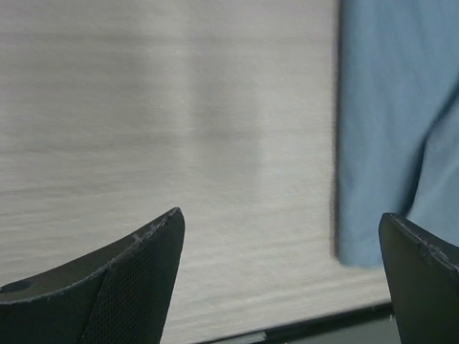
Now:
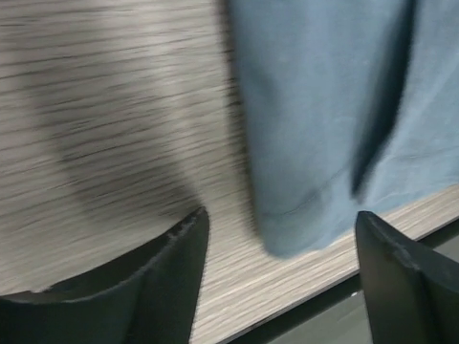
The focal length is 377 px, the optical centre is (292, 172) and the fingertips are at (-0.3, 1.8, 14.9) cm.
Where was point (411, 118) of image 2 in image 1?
[422, 205]
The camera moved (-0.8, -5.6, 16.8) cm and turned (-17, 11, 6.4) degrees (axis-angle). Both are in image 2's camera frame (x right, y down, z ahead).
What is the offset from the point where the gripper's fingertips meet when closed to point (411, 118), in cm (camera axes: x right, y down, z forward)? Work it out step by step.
Match in image 1: (422, 205)
Lens distortion: small
With the camera's turn undone = (422, 205) rotated by (17, -11, -6.4) degrees = (343, 82)
Disparity in x = 343 - 411 = -68 px
Pixels from centre = 343 - 292 = 51 px
Depth = (focal length · move right - pixels from centre · move ahead) / disparity = (377 · (-0.8) - 51 · 16.8) / (-68) = (-301.6 - 856.8) / (-68) = -1158.4 / (-68) = 17.0 cm
Right of the camera = (x - centre x) · depth / focal length = (411 - 292) · 17.0 / 377 = 5.4 cm
Down from the camera = (y - centre y) · depth / focal length = (118 - 172) · 17.0 / 377 = -2.4 cm
Offset = (right, down, depth) - fingertips = (5.4, -2.4, 17.0) - (-0.3, 1.8, 14.9) = (5.7, -4.2, 2.1) cm
Is that point where the fingertips would close? no
